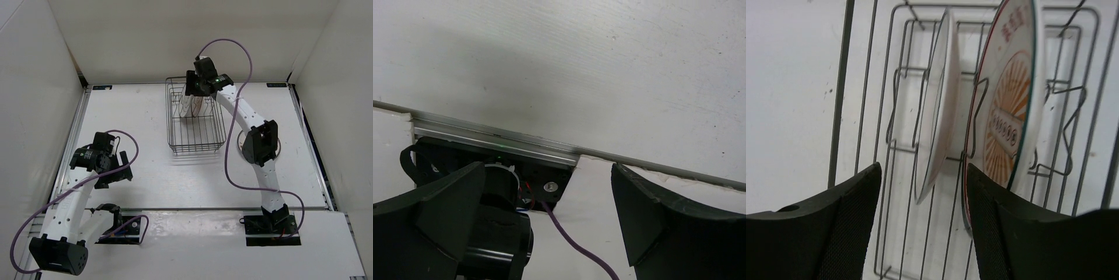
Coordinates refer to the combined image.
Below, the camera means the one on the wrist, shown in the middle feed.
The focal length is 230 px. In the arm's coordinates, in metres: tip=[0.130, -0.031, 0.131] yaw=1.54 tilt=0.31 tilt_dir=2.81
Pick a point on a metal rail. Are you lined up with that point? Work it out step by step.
Metal rail: at (489, 137)
Going straight down, the gripper lands at: (540, 94)
Error right in the image ≈ -0.065 m
Error up in the image ≈ -0.056 m
Image right, in the arm's axes = (cos(yaw), sin(yaw)) = (cos(1.54), sin(1.54)) = (0.031, 1.000)
Image up, in the arm's axes = (-sin(yaw), cos(yaw)) = (-1.000, 0.031)
Move = error right × image right + error up × image up = -0.065 × (0.031, 1.000) + (-0.056) × (-1.000, 0.031) = (0.054, -0.067) m
Target = tip + move = (0.130, -0.031) + (0.054, -0.067) = (0.184, -0.098) m
Distance to move = √(0.054² + (-0.067)²) = 0.086 m
Lined up (within 0.02 m)? 0.086 ≥ 0.02, so no
